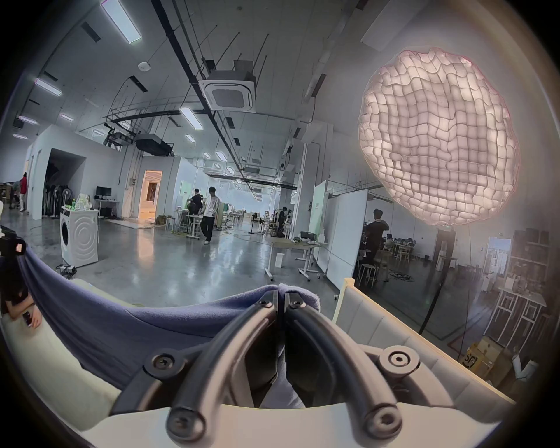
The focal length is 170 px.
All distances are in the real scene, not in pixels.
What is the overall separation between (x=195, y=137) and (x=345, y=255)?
7.19m

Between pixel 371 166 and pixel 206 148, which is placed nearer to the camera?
pixel 371 166

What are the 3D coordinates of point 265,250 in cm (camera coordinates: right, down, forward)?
(-43.9, 82.1, 504.9)

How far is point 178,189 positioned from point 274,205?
417.3cm

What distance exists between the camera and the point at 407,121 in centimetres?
48.1

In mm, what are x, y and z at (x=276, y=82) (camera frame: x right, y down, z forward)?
(-93, -4112, 3697)

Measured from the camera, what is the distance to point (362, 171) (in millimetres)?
6238

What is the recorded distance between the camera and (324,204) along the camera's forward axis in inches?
149.89

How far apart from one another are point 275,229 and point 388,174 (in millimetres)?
5873

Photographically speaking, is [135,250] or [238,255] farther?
[238,255]

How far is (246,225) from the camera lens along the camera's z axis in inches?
262.28

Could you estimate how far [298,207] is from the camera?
590.0 centimetres

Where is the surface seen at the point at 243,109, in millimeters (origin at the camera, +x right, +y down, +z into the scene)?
(-787, -2440, 2939)

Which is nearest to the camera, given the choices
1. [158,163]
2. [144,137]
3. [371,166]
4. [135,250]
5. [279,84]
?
[371,166]

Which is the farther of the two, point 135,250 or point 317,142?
point 317,142

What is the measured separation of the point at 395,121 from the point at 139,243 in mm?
4982

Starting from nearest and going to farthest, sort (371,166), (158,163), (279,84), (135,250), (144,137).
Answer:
(371,166) → (135,250) → (279,84) → (144,137) → (158,163)

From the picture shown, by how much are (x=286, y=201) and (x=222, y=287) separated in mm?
4944

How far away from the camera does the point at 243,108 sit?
9.472ft

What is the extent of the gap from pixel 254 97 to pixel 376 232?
4.03 meters

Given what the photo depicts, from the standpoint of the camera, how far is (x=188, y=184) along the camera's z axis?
20.946ft

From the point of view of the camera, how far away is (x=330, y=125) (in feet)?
18.47

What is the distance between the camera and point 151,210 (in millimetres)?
5816
